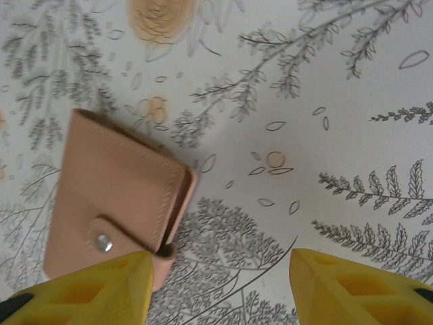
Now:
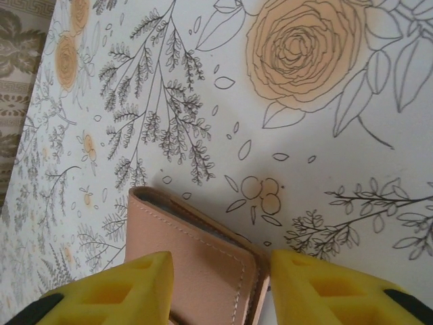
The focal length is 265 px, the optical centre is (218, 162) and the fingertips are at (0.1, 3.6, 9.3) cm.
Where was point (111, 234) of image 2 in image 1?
[30, 198]
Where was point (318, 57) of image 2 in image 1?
[173, 6]
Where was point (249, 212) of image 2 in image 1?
[145, 127]
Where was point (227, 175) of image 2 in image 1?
[126, 104]
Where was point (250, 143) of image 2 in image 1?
[139, 75]
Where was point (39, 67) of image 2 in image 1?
out of view
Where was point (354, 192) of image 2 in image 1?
[205, 89]
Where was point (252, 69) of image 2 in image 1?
[133, 21]
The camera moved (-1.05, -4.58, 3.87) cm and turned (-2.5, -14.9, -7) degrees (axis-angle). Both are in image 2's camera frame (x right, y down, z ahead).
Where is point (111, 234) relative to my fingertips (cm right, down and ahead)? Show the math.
In image 1: (30, 198)
Lens distortion: small
Corrected for the turn = (30, 198) rotated by (2.5, 14.9, 7) degrees = (118, 166)
Shift in y = 166 − 234 = -68 px
Pixels from centre = 166 − 162 = 4 px
Depth = (focal length × move down − pixels from centre × move ahead) / shift = (265 × (-4.58) − 4 × 3.87) / (-68) = (-1213.7 − 15.48) / (-68) = -1229.18 / (-68) = 18.1 cm
Right of the camera = (x − centre x) × depth / focal length = (111 − 218) × 18.1 / 265 = -7.3 cm
Down from the camera = (y − centre y) × depth / focal length = (234 − 162) × 18.1 / 265 = 4.9 cm
Offset = (right, down, depth) − fingertips = (-7.3, 4.9, 18.1) − (0.1, 3.6, 9.3) = (-7.4, 1.3, 8.8) cm
Would the fingertips close on that exact spot? no
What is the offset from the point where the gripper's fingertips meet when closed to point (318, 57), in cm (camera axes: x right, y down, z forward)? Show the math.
In image 1: (173, 6)
Lens distortion: small
Corrected for the turn = (173, 6) rotated by (2.5, 14.9, 7) degrees = (263, -10)
Shift in y = -10 − 57 = -67 px
Pixels from centre = -10 − 162 = -172 px
Depth = (focal length × move down − pixels from centre × move ahead) / shift = (265 × (-4.58) − (-172) × 3.87) / (-67) = (-1213.7 − (-665.64)) / (-67) = -548.06 / (-67) = 8.2 cm
Right of the camera = (x − centre x) × depth / focal length = (318 − 218) × 8.2 / 265 = 3.1 cm
Down from the camera = (y − centre y) × depth / focal length = (57 − 162) × 8.2 / 265 = -3.2 cm
Offset = (right, down, depth) − fingertips = (3.1, -3.2, 8.2) − (0.1, 3.6, 9.3) = (3.0, -6.8, -1.1) cm
Would the fingertips close on that exact spot? no
